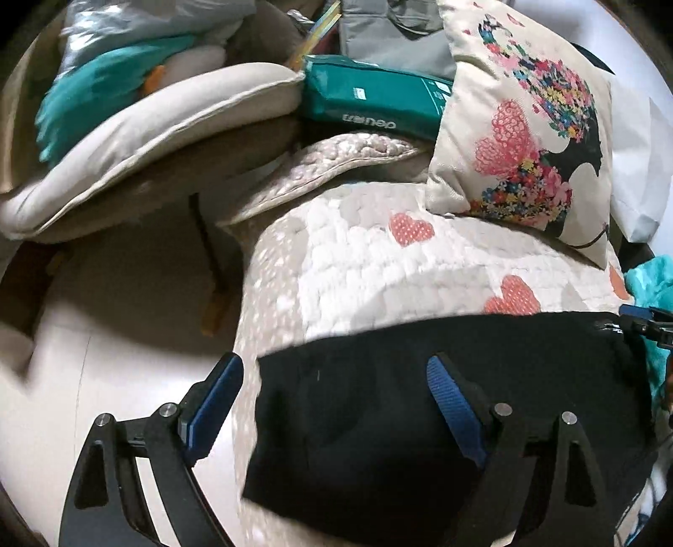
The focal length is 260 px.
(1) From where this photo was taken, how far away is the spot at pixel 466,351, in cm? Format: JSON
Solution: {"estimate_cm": 15}
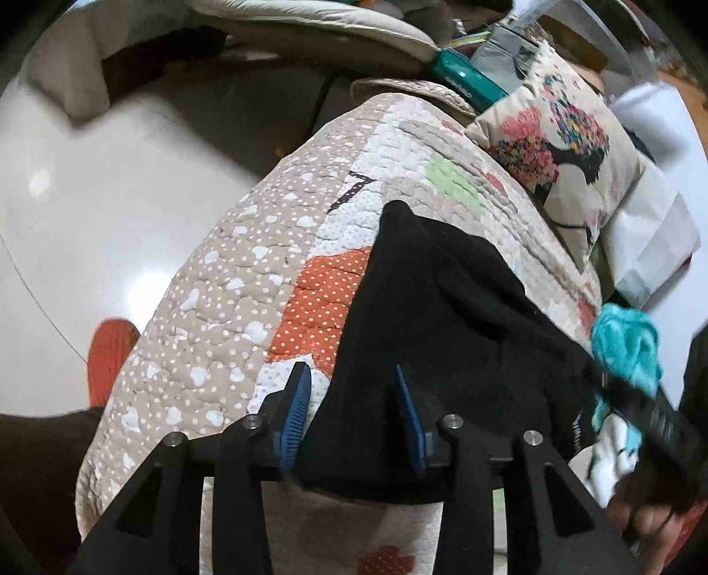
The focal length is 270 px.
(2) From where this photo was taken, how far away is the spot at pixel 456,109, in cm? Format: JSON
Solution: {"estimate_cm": 41}
